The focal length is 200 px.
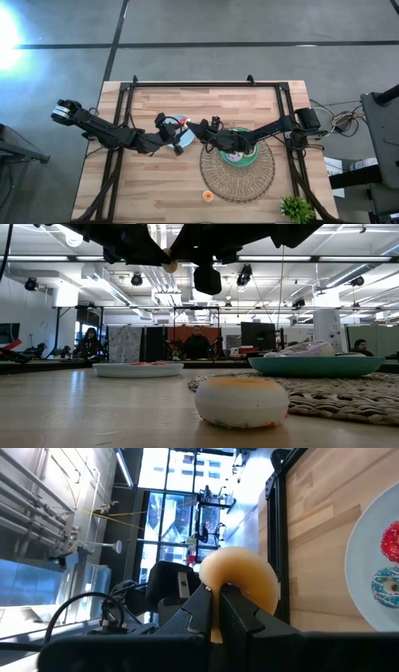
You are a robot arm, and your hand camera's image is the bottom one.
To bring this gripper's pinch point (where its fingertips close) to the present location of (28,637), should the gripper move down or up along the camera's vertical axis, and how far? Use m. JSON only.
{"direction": "down", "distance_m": 0.651}

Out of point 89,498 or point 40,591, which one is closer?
point 40,591

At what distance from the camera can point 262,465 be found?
9.155 feet

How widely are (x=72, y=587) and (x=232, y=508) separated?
3.11 metres

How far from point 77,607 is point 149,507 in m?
2.34

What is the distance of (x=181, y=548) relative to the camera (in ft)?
13.70

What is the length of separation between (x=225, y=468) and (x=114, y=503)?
2.50 m

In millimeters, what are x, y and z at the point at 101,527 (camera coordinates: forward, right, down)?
(3833, -1848, -605)

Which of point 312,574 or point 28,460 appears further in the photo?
point 28,460

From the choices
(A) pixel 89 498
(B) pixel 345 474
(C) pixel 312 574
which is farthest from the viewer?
(A) pixel 89 498

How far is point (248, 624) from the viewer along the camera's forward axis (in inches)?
2.46

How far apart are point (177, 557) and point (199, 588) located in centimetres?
406.3

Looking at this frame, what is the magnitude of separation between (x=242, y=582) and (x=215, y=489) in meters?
4.61

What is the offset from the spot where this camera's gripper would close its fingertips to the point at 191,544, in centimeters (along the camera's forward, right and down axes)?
(391.3, -14.2, -30.2)

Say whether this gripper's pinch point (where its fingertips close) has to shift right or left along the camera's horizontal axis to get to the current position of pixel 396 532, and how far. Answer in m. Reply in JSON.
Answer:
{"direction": "right", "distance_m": 0.210}

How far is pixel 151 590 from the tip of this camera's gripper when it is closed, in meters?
0.12

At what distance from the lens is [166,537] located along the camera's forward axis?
4169 millimetres

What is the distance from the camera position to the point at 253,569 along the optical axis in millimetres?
100

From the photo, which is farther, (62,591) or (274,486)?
(62,591)

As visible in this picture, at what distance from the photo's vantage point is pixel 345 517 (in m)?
0.32

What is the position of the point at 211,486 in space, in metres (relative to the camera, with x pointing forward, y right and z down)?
(4.428, 0.292, -1.599)

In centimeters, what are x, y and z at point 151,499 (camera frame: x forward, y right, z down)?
(426.8, -98.4, -126.4)

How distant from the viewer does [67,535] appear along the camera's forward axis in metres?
2.82

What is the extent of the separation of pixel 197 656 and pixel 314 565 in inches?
16.18

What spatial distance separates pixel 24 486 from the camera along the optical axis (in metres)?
2.25

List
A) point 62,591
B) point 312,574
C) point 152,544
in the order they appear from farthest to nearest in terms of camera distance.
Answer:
1. point 152,544
2. point 62,591
3. point 312,574

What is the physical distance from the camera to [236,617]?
2.73 inches
